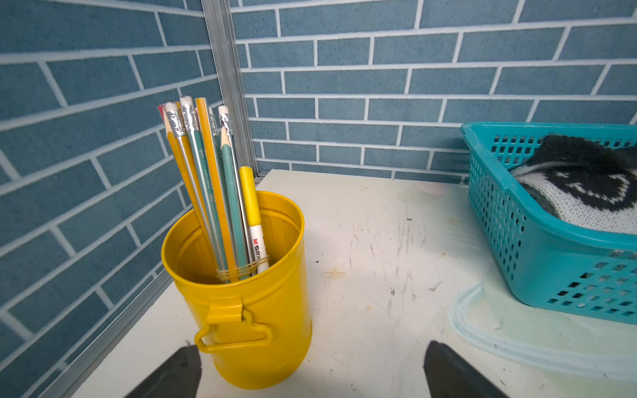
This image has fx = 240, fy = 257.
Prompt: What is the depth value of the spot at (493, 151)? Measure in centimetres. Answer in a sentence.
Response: Looking through the camera, the spot at (493, 151) is about 38.0 cm away.

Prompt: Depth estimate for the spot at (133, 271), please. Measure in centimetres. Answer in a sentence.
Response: Looking through the camera, the spot at (133, 271) is about 30.6 cm away.

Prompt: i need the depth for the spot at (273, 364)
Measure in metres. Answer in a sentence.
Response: In camera coordinates, the spot at (273, 364) has a depth of 0.168 m.

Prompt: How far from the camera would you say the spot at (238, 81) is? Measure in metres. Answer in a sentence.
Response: The estimated depth of the spot at (238, 81) from the camera is 0.460 m.

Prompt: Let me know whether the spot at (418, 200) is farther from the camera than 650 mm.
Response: no

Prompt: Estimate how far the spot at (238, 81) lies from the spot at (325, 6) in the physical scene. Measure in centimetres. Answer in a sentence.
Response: The segment joining the spot at (325, 6) and the spot at (238, 81) has a length of 19.1 cm.

